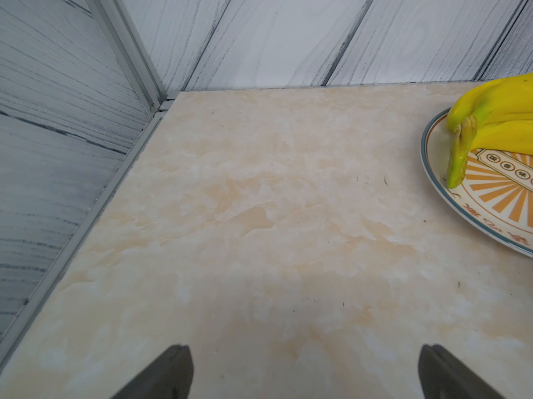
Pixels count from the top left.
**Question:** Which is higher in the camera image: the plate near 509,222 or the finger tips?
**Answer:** The plate near 509,222

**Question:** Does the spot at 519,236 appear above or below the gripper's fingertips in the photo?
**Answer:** Above

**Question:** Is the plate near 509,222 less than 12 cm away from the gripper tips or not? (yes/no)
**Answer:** No

